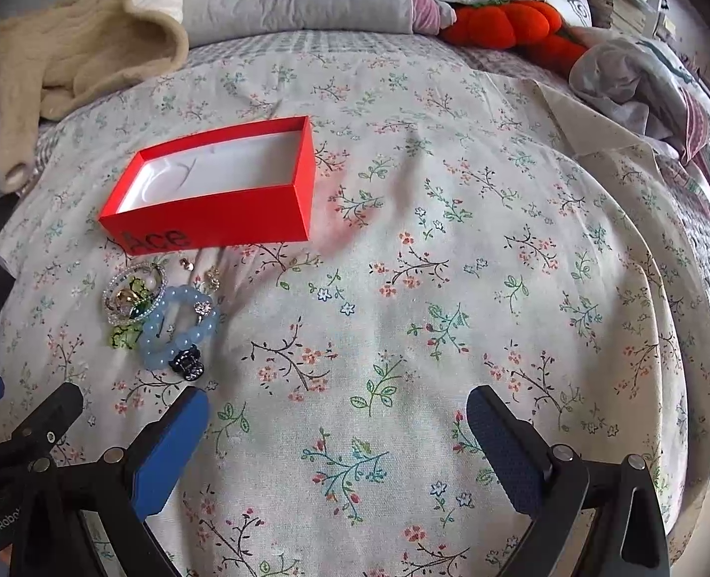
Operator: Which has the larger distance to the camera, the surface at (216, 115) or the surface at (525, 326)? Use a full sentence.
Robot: Given the surface at (216, 115) and the surface at (525, 326), the farther one from the lens is the surface at (216, 115).
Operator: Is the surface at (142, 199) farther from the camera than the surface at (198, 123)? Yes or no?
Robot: no
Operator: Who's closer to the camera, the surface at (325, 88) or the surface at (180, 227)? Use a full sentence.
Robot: For the surface at (325, 88) versus the surface at (180, 227), closer to the camera is the surface at (180, 227).
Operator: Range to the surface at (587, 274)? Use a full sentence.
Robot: The range from the camera to the surface at (587, 274) is 22 centimeters.
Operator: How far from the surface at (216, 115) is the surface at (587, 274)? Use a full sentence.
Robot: The estimated distance from the surface at (216, 115) to the surface at (587, 274) is 51 centimeters.
